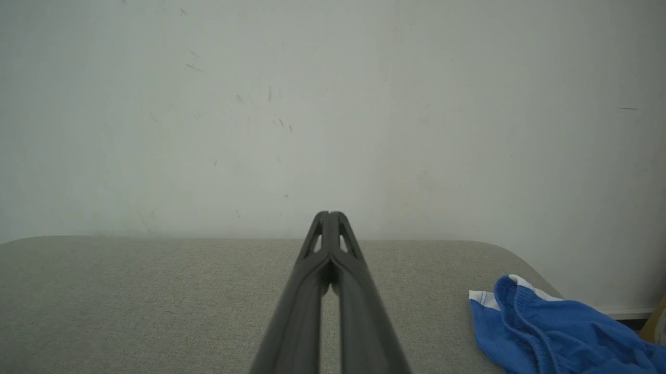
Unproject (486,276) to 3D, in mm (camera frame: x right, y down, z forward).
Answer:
(226, 132, 367)

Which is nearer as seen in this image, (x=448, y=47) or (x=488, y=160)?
(x=448, y=47)

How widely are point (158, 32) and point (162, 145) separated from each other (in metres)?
0.221

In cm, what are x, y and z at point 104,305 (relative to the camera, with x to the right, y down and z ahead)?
(-29.1, 15.3, 31.7)

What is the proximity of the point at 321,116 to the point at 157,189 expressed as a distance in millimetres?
424

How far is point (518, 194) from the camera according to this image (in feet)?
1.735

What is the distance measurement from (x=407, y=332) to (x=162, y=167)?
0.586 metres

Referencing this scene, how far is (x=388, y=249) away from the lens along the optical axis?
439mm

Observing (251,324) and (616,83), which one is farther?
(616,83)

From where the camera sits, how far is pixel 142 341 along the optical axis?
26.7cm

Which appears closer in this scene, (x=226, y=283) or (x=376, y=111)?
(x=226, y=283)

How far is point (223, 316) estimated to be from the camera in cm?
29.9

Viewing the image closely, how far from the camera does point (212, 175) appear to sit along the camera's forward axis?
571 mm

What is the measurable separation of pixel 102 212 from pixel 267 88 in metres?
0.546

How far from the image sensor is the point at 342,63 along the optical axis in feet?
1.524

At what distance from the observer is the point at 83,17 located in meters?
0.462

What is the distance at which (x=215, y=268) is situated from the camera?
392 millimetres

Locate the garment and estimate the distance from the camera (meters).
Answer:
(562, 332), 0.223 meters
